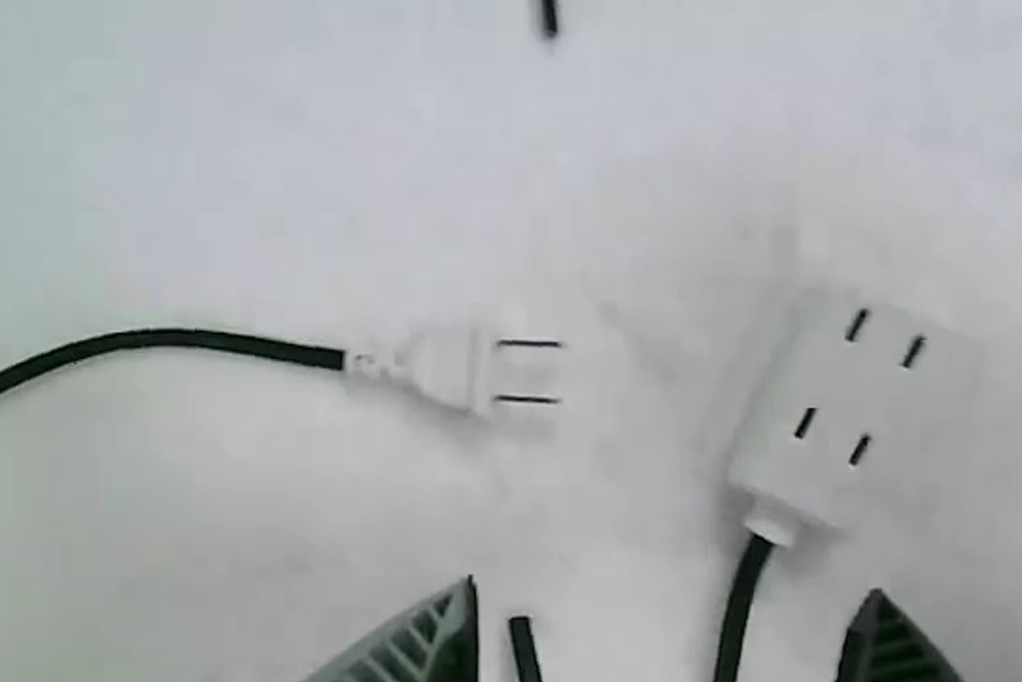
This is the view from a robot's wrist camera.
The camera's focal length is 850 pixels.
1. Tell me the width of the plug at (864, 386) in the real world. Use centimetres.
Roughly 3.6 cm.
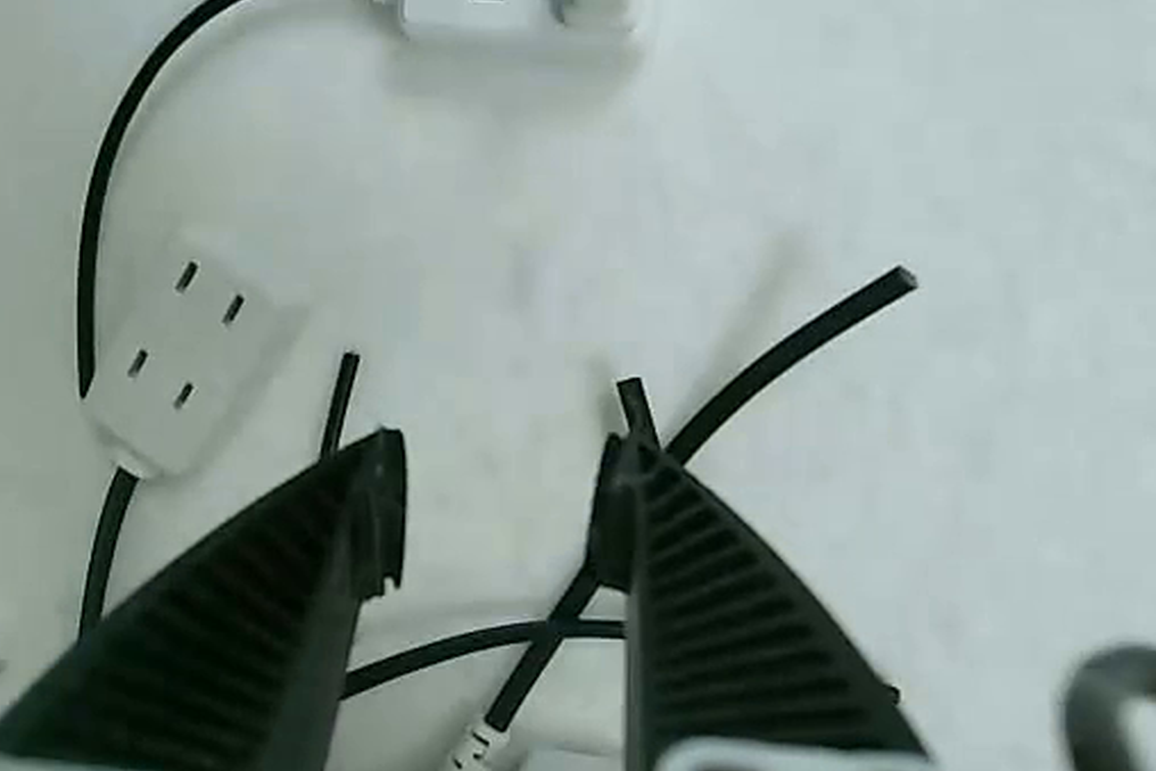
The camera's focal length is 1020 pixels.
2. Tell me the width of the white plastic outlet socket at (205, 340) in the real world. Use centimetres.
Roughly 3.1 cm.
